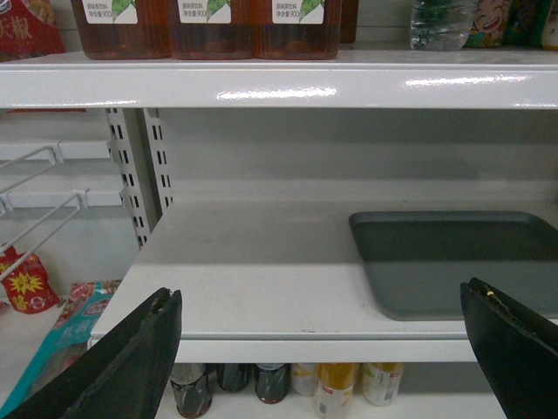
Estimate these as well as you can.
How far away from the viewer does point 287,218 sit (meters)?

0.645 metres

Depth estimate for point 267,250, please. Use meters.

0.556 metres

Depth estimate for point 67,225, please. Use meters.

0.701 metres

Point 342,223 is how far from the camera (meters)?

0.629 metres

Which has the larger depth value, point 416,22 or point 209,265?

point 209,265

Depth of point 186,199 from the viewer (meters)?

0.696 metres

From point 67,225, how far is point 186,199 (meters)?

0.247 metres

How much distance lies between point 342,223 and point 267,250, point to point (meters)?

0.154 metres

